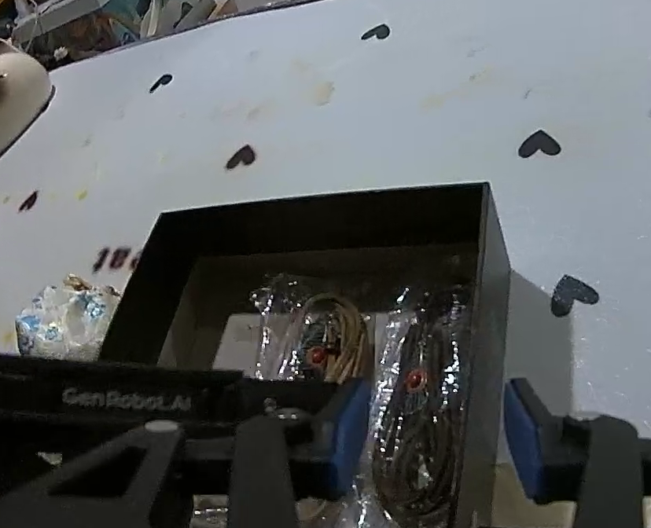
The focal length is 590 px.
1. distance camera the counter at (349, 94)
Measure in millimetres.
473 mm
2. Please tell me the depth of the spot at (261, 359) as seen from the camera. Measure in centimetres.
33.9 cm
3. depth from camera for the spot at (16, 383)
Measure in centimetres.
13.7 cm
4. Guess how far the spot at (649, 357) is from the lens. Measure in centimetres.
24.9 cm
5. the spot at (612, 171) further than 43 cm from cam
No
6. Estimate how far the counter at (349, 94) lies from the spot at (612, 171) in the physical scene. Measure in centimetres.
23.2 cm
